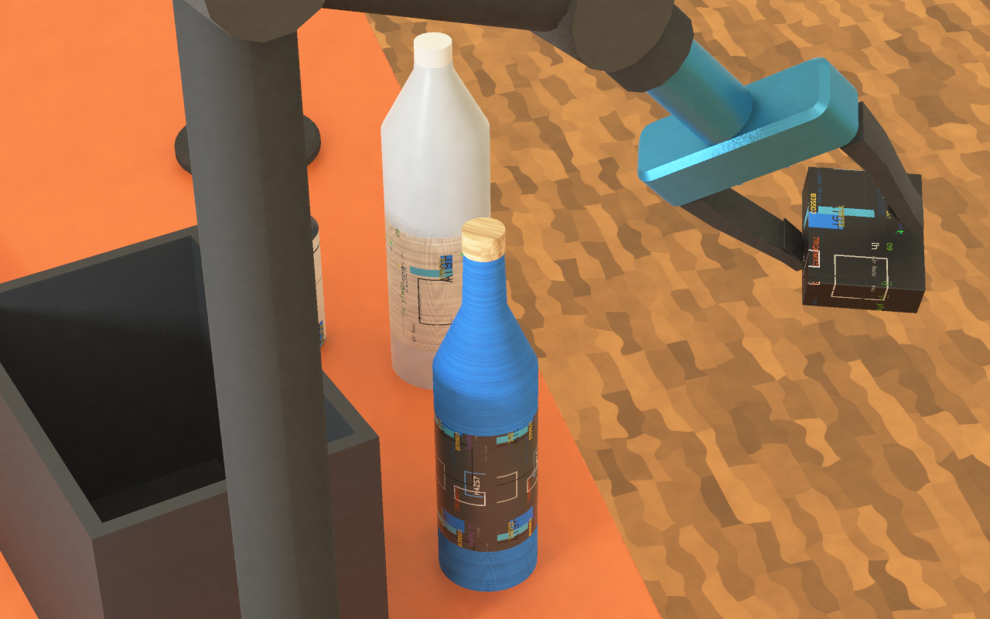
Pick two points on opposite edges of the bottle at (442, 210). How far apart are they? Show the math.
Actual size ≈ 8.6 cm
Edge pixels: (384, 212), (489, 209)
Size in pixels = √((489 − 384)² + (212 − 209)²) = 105 px
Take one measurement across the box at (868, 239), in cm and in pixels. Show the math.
Actual size ≈ 7.7 cm
Edge pixels: (802, 239), (923, 239)
Size in pixels = 923 − 802 = 121 px
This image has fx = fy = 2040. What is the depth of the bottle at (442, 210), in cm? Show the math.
Depth = focal length × actual size ÷ size in pixels = 2040 × 8.6 ÷ 105 = 167.1 cm
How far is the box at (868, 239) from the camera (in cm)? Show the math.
Depth = focal length × actual size ÷ size in pixels = 2040 × 7.7 ÷ 121 = 129.8 cm
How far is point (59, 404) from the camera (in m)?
1.562
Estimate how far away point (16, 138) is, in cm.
210.2
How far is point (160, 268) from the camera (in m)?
1.547
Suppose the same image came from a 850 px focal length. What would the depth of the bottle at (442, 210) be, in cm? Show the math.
Depth = focal length × actual size ÷ size in pixels = 850 × 8.6 ÷ 105 = 69.6 cm
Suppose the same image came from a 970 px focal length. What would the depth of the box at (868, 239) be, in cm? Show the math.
Depth = focal length × actual size ÷ size in pixels = 970 × 7.7 ÷ 121 = 61.7 cm
